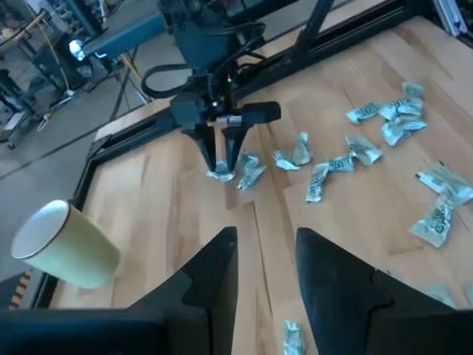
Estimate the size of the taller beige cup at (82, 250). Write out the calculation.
Real span: about 14.0 cm
Edges: (25, 222), (116, 267)
Span in pixels = sqrt((116 - 25)^2 + (267 - 222)^2) = 102 px
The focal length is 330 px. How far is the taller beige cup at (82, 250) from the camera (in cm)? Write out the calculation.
Depth = focal length * real span / span in pixels = 330 * 14.0 / 102 = 45.3 cm
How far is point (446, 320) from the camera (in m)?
0.040
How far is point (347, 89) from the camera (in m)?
0.529
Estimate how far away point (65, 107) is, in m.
3.974
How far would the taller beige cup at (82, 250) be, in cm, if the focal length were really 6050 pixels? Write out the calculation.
Depth = focal length * real span / span in pixels = 6050 * 14.0 / 102 = 830.4 cm
